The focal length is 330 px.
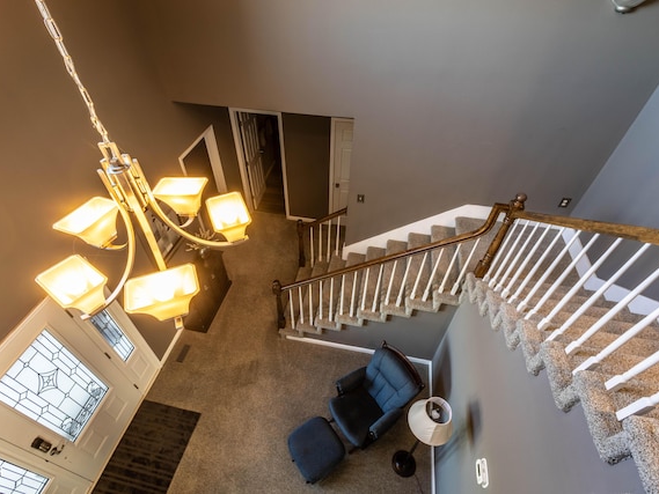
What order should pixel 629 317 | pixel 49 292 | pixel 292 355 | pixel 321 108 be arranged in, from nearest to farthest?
1. pixel 49 292
2. pixel 629 317
3. pixel 321 108
4. pixel 292 355

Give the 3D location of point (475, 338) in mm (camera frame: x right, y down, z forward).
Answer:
(1208, 760, 2759)

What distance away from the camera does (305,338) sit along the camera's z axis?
4.10 metres

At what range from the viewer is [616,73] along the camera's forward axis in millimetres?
2740

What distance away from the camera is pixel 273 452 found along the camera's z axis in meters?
3.23

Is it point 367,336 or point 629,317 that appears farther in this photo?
point 367,336

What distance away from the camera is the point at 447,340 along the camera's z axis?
3459 mm

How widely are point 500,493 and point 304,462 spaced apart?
161cm

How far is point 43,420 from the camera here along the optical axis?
2.46 metres

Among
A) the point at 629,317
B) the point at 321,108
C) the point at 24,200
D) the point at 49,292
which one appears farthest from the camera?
the point at 321,108

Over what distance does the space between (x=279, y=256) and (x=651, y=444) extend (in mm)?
4504

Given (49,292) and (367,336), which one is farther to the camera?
(367,336)

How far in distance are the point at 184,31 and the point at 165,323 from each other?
307 centimetres

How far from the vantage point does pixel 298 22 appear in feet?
9.54

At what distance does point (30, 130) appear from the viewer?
215 centimetres

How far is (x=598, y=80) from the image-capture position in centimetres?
280

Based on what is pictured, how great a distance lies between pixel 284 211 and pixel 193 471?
4035 mm

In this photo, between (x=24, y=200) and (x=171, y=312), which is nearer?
(x=171, y=312)

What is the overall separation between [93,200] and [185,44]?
2.43 metres

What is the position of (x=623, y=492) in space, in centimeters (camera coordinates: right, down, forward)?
(107, 90, 123)

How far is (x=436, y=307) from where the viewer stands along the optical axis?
10.4 ft

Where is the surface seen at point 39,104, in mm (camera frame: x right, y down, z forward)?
(-1975, -970, 2198)

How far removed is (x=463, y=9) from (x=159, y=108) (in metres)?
2.98
